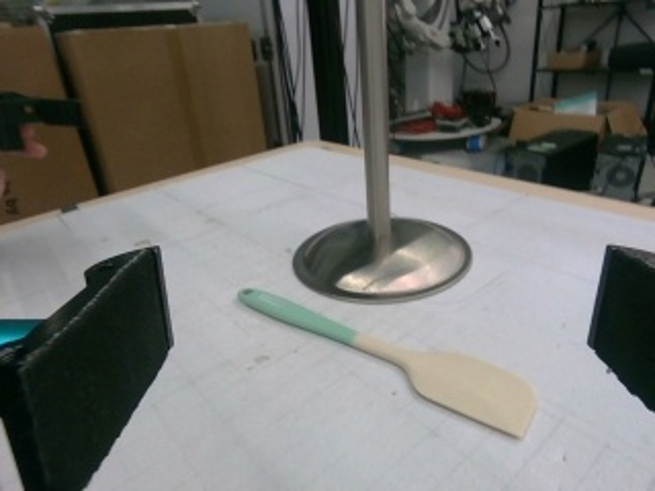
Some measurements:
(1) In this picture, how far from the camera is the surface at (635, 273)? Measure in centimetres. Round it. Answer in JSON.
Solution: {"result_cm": 8}
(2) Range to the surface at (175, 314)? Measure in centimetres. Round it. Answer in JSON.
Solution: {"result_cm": 32}
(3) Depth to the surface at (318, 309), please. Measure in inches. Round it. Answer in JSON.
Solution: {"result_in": 12}
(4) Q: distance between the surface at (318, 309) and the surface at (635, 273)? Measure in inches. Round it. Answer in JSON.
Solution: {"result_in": 10}
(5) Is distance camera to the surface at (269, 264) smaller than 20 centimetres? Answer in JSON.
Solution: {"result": false}
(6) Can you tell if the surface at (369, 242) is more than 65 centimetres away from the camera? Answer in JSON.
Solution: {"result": false}
